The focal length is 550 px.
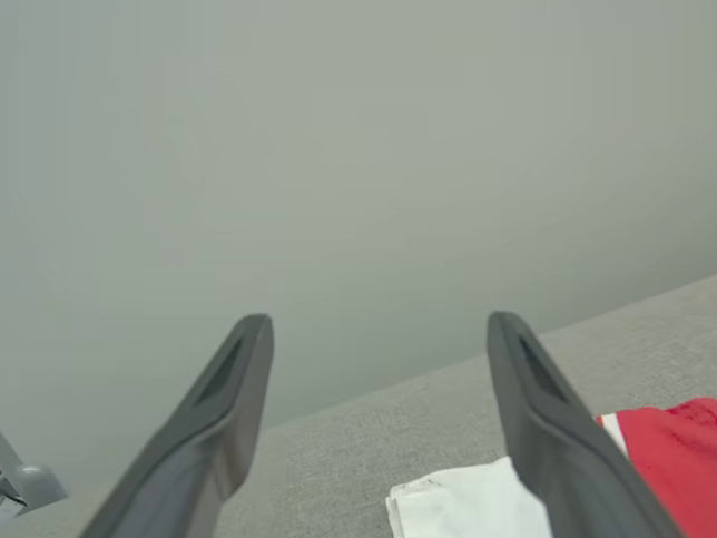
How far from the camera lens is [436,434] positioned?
343mm

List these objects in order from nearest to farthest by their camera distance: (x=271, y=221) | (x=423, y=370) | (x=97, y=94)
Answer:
(x=97, y=94) < (x=271, y=221) < (x=423, y=370)

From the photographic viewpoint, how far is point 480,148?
57.5cm

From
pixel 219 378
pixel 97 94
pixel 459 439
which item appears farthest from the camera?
pixel 97 94

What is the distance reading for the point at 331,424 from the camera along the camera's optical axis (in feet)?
1.274

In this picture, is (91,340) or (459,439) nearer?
(459,439)

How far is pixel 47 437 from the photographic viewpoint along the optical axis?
2.028 feet

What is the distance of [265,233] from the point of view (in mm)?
567

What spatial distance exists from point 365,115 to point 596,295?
371 millimetres

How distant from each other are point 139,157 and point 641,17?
515 millimetres

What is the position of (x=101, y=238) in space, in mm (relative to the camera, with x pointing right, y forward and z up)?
(-256, 538, 30)

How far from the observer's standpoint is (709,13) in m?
0.565

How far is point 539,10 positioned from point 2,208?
547 mm

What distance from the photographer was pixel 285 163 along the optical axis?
1.777ft

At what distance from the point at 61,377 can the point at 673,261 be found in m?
0.742

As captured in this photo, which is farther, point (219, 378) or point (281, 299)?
point (281, 299)

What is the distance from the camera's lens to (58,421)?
0.612m

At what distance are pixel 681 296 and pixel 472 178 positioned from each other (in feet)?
0.780

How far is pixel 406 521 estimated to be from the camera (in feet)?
0.902

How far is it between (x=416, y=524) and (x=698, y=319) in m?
0.266

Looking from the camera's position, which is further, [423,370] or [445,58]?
[423,370]

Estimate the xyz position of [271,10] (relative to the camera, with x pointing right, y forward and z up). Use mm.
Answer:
(-77, 485, 227)

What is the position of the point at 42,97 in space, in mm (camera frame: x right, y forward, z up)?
(-279, 478, 152)
